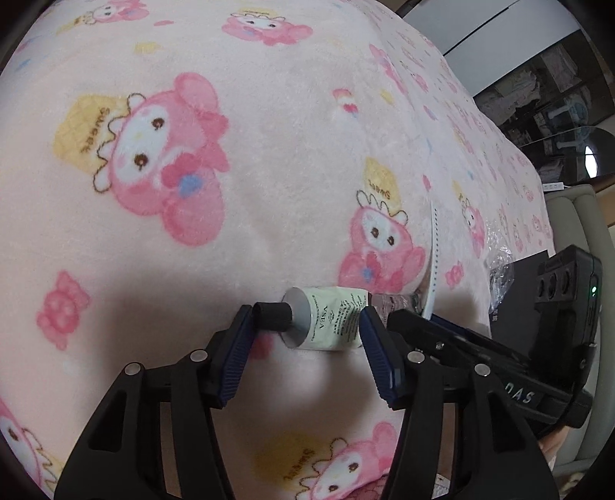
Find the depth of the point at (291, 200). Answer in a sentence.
The camera sees the point at (291, 200) at a depth of 11.8 centimeters.
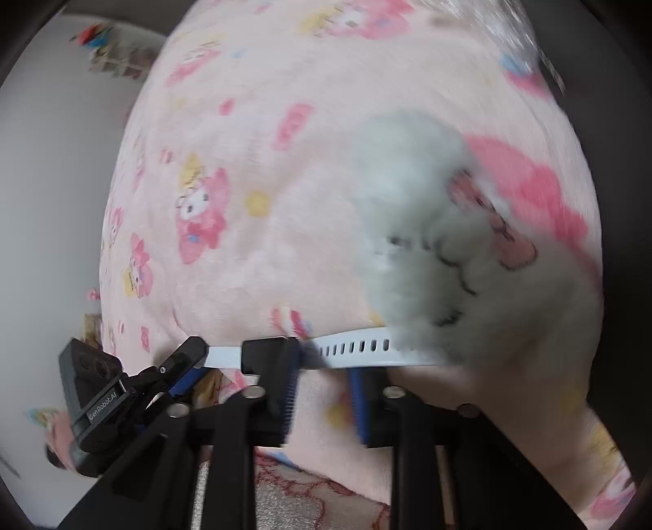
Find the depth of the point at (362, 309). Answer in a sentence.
The camera sees the point at (362, 309) at a depth of 10.8 centimeters.
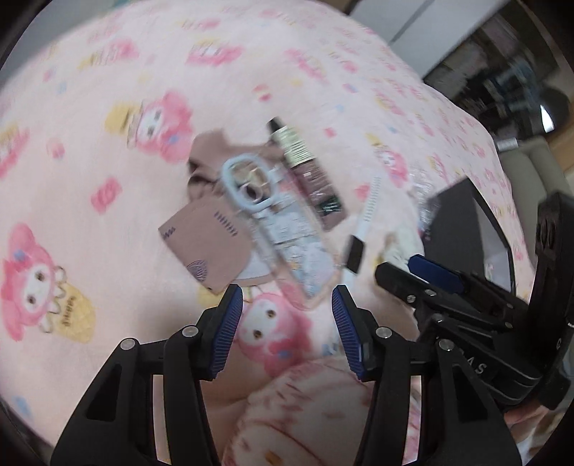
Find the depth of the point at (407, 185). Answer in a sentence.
The camera sees the point at (407, 185) at a depth of 31.7 centimeters.
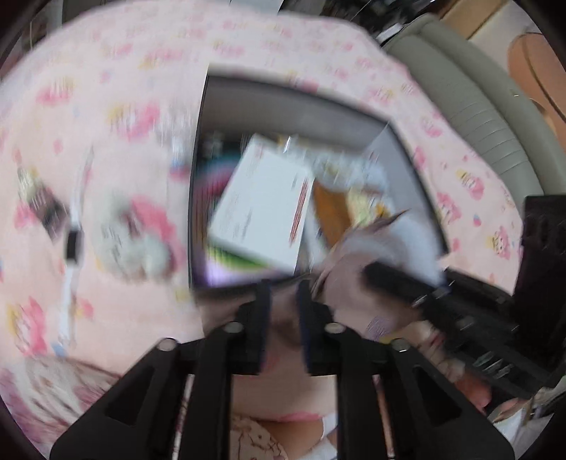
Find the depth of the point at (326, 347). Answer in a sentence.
The camera sees the point at (326, 347) at a depth of 7.2 centimeters.
